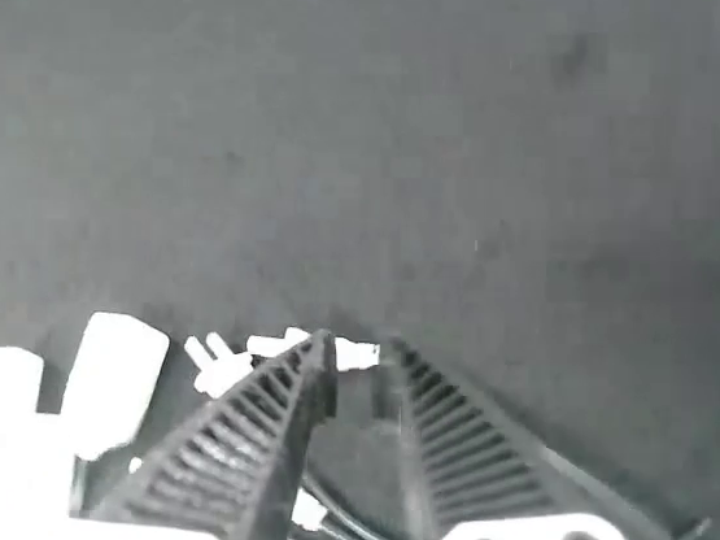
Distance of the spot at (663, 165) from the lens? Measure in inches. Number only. 7.6
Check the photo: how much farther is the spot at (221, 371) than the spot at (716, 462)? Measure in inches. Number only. 2.9
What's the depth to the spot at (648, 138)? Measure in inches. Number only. 7.7
